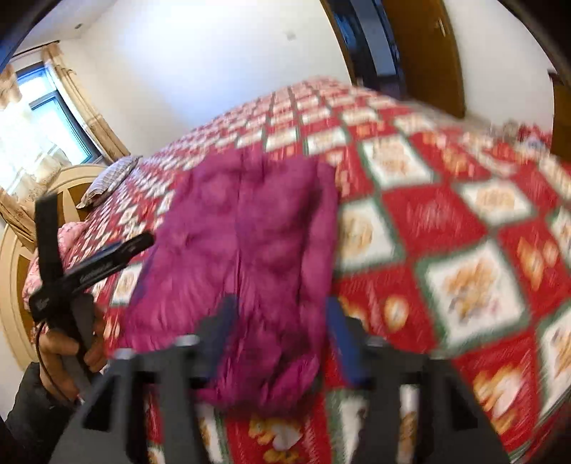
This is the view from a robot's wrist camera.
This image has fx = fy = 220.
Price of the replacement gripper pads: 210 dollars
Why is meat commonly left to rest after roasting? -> Resting allows the juices to redistribute, so that the meat remains moist when it is carved.
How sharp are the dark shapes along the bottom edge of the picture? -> They are noticeably blurred and out of focus.
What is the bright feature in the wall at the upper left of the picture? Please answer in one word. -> Window
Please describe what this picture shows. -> A crumpled, dark magenta piece of fabric lies on a red, green and white patterned covering in a bright room, with dark gripper parts visible at the edges.
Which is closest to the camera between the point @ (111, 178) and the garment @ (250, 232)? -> The garment.
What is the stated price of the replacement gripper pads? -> The replacement gripper pads are priced at 210 dollars.
